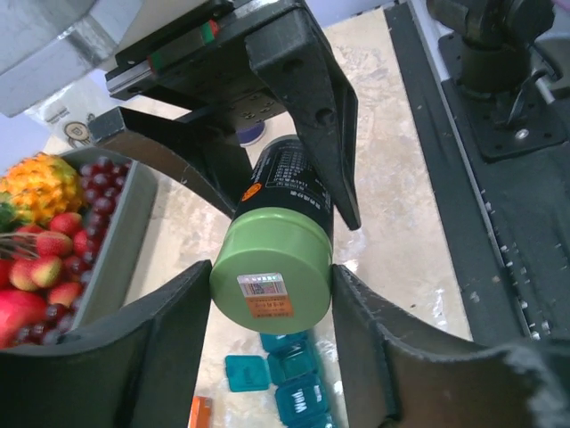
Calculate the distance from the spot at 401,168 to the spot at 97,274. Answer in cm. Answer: 34.2 centimeters
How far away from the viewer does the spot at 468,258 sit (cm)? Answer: 30.0 centimeters
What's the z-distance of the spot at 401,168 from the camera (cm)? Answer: 36.9 centimeters
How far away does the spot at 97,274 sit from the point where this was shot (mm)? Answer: 366 millimeters
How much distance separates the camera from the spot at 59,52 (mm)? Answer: 79 millimeters
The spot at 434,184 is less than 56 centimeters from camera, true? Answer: yes
